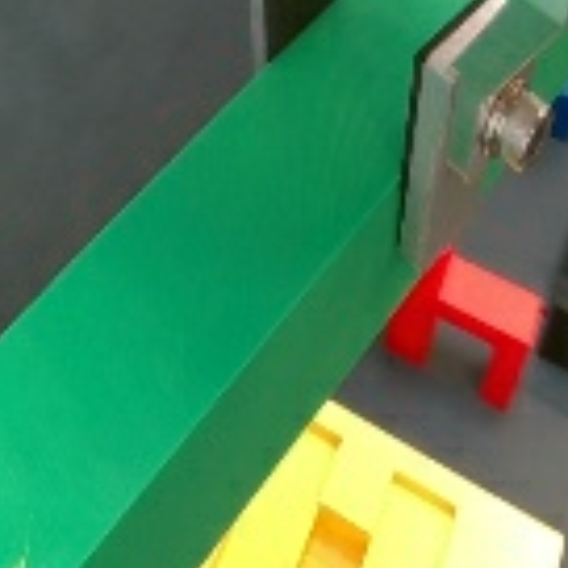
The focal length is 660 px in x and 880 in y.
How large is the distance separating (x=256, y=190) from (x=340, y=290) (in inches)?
0.96

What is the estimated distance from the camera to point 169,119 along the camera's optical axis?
518mm

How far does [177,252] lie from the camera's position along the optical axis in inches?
5.39

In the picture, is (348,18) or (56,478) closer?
(56,478)

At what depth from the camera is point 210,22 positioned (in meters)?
0.552

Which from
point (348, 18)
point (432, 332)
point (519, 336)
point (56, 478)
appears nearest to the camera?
point (56, 478)

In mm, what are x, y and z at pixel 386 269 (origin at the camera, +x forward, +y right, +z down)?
(156, 25, -3)

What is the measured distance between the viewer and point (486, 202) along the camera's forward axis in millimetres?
538

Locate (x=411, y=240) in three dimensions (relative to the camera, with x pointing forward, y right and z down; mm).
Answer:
(146, 29, -7)

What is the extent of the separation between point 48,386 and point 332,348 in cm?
6.2

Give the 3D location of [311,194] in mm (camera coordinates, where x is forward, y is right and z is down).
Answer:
(142, 6, -15)

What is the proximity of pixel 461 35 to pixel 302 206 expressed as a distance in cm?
4.2

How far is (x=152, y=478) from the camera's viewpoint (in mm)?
116

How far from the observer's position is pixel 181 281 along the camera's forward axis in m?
0.134

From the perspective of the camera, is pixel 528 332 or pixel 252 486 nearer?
pixel 252 486

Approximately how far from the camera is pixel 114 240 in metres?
0.138

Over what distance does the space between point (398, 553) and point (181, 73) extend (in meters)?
0.325

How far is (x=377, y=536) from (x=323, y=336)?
0.250 metres

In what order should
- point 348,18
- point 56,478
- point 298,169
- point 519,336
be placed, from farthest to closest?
point 519,336 > point 348,18 > point 298,169 > point 56,478

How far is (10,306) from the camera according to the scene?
0.427 m

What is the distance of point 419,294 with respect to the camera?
0.422 meters
